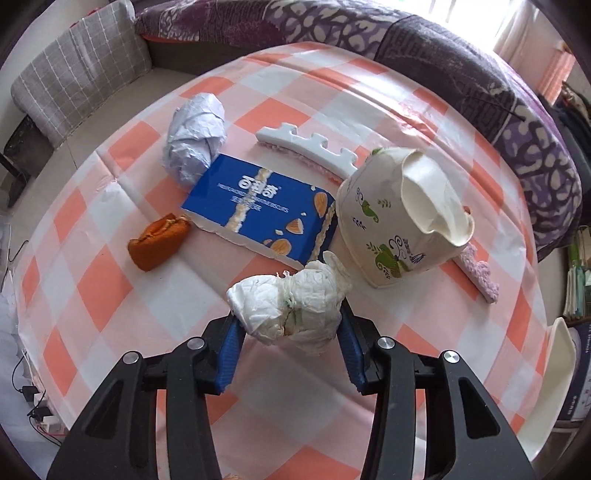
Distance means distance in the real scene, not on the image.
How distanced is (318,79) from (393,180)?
223 mm

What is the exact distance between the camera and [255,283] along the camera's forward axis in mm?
104

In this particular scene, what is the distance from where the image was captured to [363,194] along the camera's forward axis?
102mm

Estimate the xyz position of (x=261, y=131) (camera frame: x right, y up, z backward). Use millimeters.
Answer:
(-26, 99, -181)

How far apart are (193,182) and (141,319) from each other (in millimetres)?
108

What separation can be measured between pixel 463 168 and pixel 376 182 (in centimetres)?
18.6

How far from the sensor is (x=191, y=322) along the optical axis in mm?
137

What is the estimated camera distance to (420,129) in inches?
7.76

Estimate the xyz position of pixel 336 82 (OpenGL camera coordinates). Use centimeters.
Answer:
(5.5, 19.6, -22.1)

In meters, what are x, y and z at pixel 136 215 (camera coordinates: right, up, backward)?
(-0.133, 0.025, -0.161)

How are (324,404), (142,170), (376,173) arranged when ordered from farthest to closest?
(142,170) → (324,404) → (376,173)

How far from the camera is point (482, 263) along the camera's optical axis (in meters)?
0.15

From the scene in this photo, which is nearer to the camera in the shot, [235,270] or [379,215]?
[379,215]

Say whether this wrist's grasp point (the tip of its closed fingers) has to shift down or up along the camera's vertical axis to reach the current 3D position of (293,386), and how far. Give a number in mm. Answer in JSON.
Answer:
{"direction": "down", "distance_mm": 56}

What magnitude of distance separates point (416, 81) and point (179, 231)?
42.2 centimetres

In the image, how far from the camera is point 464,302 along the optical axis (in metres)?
0.14

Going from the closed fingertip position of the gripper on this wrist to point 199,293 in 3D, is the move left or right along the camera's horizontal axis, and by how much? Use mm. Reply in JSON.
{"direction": "left", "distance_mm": 62}

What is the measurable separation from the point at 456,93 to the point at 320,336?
424 mm

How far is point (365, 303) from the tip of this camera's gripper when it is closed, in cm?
5.3

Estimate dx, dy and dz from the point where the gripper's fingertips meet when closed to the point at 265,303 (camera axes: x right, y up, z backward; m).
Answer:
(-0.011, 0.008, 0.032)

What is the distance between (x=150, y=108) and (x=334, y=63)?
26.5 centimetres

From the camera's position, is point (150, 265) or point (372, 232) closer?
point (372, 232)

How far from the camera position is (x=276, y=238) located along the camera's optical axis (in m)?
0.14

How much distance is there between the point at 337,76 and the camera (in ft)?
0.75

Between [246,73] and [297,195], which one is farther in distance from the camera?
[246,73]

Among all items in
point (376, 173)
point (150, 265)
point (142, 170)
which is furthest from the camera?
point (142, 170)

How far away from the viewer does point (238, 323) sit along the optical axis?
0.10m
